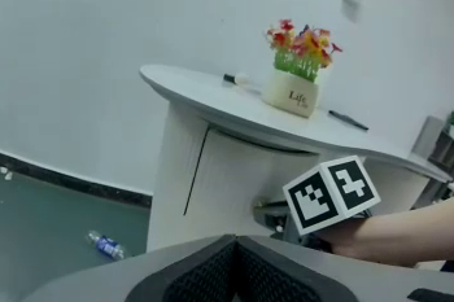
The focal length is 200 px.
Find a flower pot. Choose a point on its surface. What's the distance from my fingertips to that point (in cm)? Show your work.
Where the fingertips would meet: pixel (242, 230), depth ≈ 11.0 cm
Flower pot: pixel (293, 93), depth ≈ 38.7 cm
Forward = object depth − fingertip depth = 38.7 − 11.0 = 27.7 cm
Right of the fingertips ≈ 12.5 cm
Down from the fingertips ≈ -15.0 cm
Distance = √(forward² + right² + down²) = √(27.7² + 12.5² + (-15.0)²) = 33.9 cm
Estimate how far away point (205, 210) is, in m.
0.386
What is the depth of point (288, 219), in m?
0.238
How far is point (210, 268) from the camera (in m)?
0.078
